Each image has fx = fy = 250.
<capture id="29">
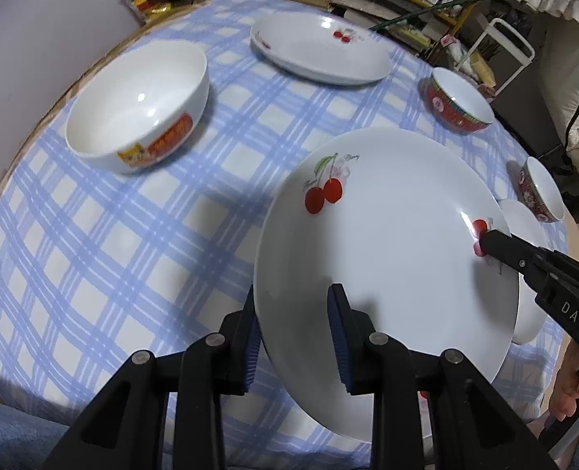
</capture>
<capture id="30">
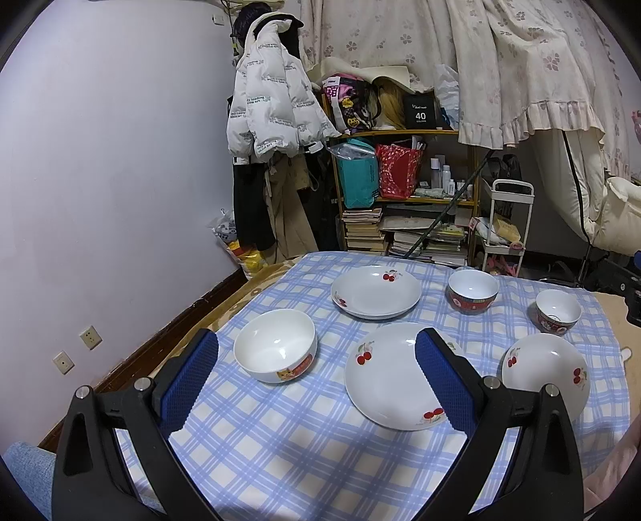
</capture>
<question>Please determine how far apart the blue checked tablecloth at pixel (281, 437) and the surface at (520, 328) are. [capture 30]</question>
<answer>449 millimeters.</answer>
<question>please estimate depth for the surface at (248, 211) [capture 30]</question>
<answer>1146 millimeters.</answer>
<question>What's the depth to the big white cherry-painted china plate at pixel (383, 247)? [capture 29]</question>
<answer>151 millimeters.</answer>
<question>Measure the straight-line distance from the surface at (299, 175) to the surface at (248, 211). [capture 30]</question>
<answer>308 millimeters.</answer>
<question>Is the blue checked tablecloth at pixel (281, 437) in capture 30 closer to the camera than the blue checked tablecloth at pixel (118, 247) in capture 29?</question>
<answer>No.</answer>
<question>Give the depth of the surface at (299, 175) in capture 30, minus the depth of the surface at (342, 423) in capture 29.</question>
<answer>1089 millimeters.</answer>
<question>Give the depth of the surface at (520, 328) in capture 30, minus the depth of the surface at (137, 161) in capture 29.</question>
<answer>185 millimeters.</answer>
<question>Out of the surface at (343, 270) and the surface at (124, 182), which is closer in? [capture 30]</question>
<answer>The surface at (343, 270).</answer>
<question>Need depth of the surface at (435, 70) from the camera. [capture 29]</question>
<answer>249 millimeters.</answer>
